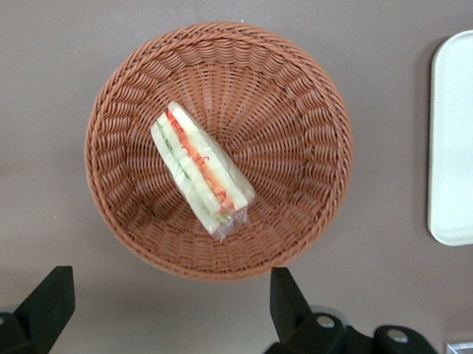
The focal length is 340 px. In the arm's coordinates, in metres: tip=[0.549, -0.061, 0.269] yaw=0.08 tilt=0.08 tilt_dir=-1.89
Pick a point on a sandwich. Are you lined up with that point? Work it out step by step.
Sandwich: at (202, 169)
Going straight down, the gripper lands at: (191, 178)
Gap right in the picture ≈ 0.012 m
Gap up in the picture ≈ 0.009 m
Picture right, in the arm's axes = (cos(yaw), sin(yaw)) = (cos(0.08), sin(0.08)) = (0.997, 0.080)
Picture up, in the arm's axes = (-sin(yaw), cos(yaw)) = (-0.080, 0.997)
Move = gap right × picture right + gap up × picture up = 0.012 × (0.997, 0.080) + 0.009 × (-0.080, 0.997) = (0.011, 0.010) m
Goal = tip + move = (0.549, -0.061) + (0.011, 0.010) = (0.560, -0.051) m
Length of the move = √(0.011² + 0.010²) = 0.015 m
Lined up (within 0.02 m)? 0.015 < 0.02, so yes
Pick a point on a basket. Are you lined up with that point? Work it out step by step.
Basket: at (291, 125)
Going straight down, the gripper lands at: (191, 178)
Gap right in the picture ≈ 0.115 m
Gap up in the picture ≈ 0.041 m
Picture right, in the arm's axes = (cos(yaw), sin(yaw)) = (cos(0.08), sin(0.08)) = (0.997, 0.080)
Picture up, in the arm's axes = (-sin(yaw), cos(yaw)) = (-0.080, 0.997)
Move = gap right × picture right + gap up × picture up = 0.115 × (0.997, 0.080) + 0.041 × (-0.080, 0.997) = (0.111, 0.050) m
Goal = tip + move = (0.549, -0.061) + (0.111, 0.050) = (0.660, -0.011) m
Length of the move = √(0.111² + 0.050²) = 0.122 m
Lined up (within 0.02 m)? 0.122 ≥ 0.02, so no
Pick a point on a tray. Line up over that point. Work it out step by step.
Tray: at (451, 138)
Going straight down, the gripper lands at: (191, 178)
Gap right in the picture ≈ 0.316 m
Gap up in the picture ≈ 0.023 m
Picture right, in the arm's axes = (cos(yaw), sin(yaw)) = (cos(0.08), sin(0.08)) = (0.997, 0.080)
Picture up, in the arm's axes = (-sin(yaw), cos(yaw)) = (-0.080, 0.997)
Move = gap right × picture right + gap up × picture up = 0.316 × (0.997, 0.080) + 0.023 × (-0.080, 0.997) = (0.313, 0.048) m
Goal = tip + move = (0.549, -0.061) + (0.313, 0.048) = (0.862, -0.013) m
Length of the move = √(0.313² + 0.048²) = 0.317 m
Lined up to begin with (within 0.02 m)? 0.317 ≥ 0.02, so no
